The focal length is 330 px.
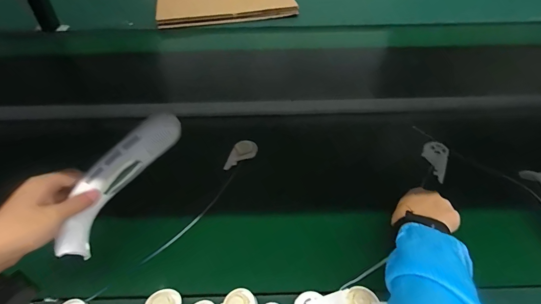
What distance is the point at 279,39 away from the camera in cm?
107.5

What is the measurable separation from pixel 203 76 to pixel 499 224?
3.096 feet

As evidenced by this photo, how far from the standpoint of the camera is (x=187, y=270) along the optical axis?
494 mm

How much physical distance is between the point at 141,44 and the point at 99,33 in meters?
0.139

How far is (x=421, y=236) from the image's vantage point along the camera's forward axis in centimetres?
33.9

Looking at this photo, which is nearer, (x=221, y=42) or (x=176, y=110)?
(x=176, y=110)

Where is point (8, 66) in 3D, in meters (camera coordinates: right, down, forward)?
(-0.804, -0.261, 0.996)

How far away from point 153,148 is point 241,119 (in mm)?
349

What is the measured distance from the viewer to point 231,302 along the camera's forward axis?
41.7cm

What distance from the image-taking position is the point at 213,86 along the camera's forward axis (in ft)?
3.789

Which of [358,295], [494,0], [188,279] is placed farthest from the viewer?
[494,0]

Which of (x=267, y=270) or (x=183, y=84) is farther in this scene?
(x=183, y=84)

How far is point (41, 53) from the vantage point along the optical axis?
1.009m

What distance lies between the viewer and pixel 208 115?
0.751 metres

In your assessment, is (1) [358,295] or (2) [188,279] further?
(2) [188,279]

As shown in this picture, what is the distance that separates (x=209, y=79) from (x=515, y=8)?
112.0 centimetres

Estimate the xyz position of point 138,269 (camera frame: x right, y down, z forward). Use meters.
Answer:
(-0.196, 0.174, 0.481)

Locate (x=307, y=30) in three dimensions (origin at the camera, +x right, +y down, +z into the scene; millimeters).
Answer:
(124, -406, 1089)

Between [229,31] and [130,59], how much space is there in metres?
0.343

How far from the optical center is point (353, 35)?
3.503ft

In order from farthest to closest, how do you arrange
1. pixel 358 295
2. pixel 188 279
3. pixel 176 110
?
pixel 176 110, pixel 188 279, pixel 358 295

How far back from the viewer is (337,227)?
521 mm

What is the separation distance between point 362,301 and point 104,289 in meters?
0.357
